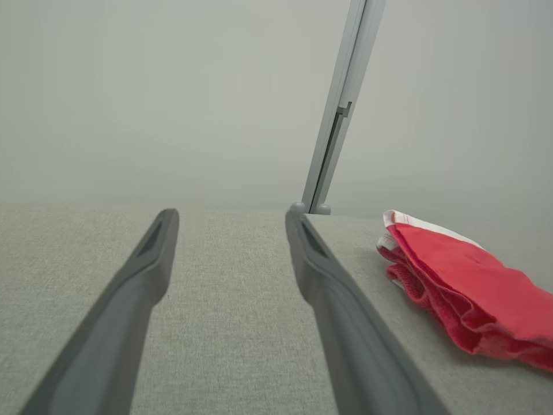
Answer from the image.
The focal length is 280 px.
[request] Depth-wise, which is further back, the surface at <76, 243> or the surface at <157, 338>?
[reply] surface at <76, 243>
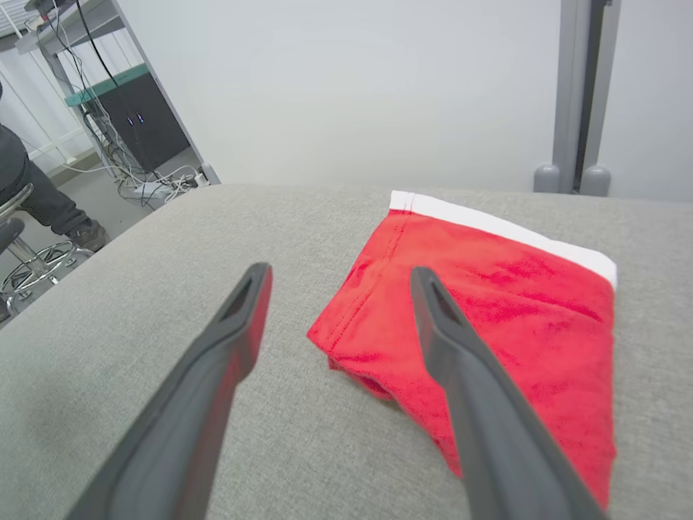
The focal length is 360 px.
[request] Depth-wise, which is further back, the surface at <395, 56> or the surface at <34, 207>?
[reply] surface at <34, 207>
